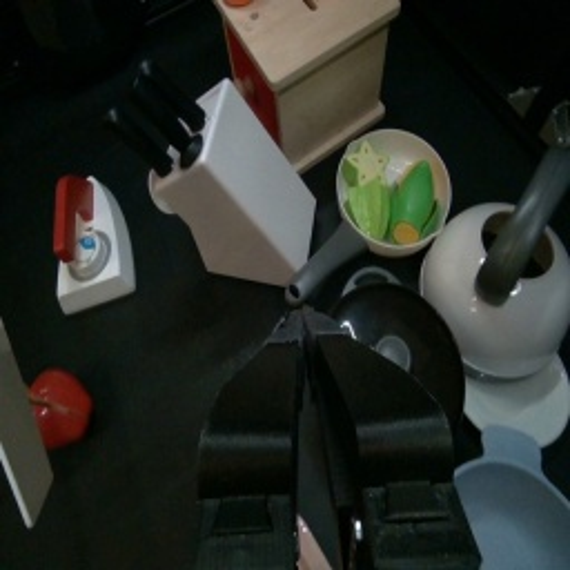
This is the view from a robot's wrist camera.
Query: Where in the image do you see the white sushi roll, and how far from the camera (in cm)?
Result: Not visible.
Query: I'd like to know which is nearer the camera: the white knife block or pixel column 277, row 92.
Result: The white knife block.
